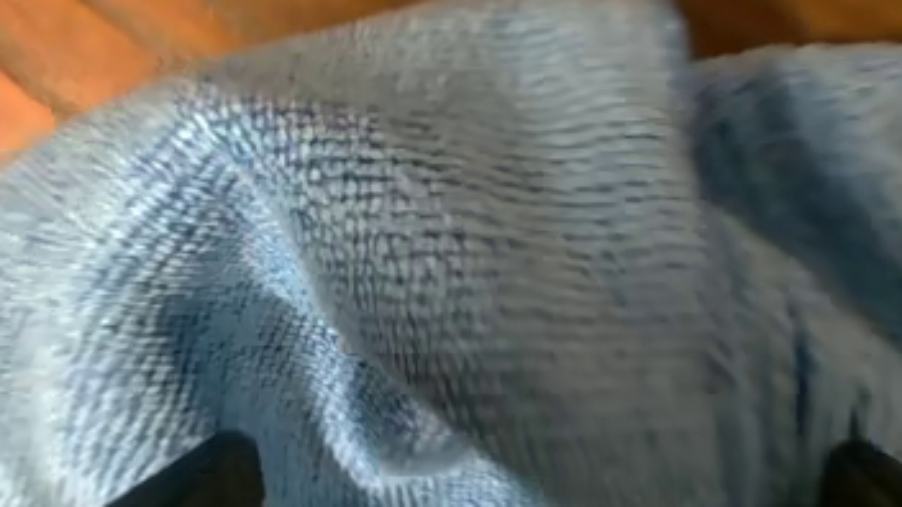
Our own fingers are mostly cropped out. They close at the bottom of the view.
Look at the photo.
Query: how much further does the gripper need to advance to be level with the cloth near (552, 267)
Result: 0.013 m
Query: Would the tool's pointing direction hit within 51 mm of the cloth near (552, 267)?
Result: yep
